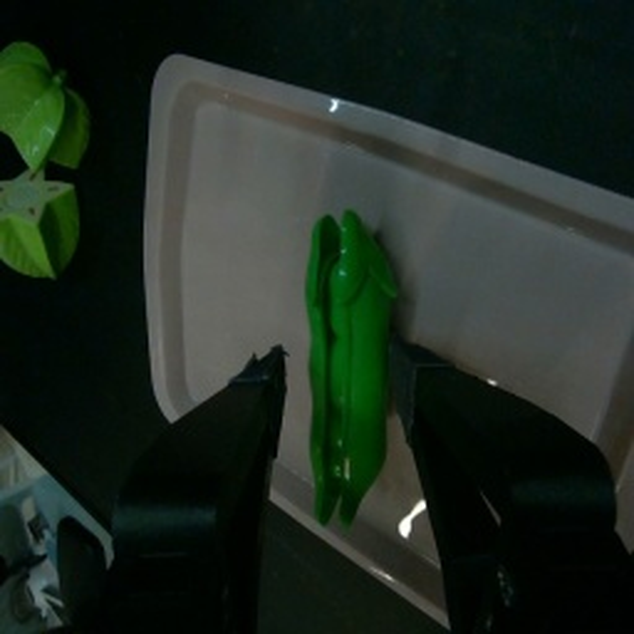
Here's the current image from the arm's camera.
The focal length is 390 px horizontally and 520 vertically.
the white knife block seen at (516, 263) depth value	Not in this picture
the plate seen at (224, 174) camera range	7.3 inches
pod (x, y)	(345, 360)
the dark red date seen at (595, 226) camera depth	Not in view
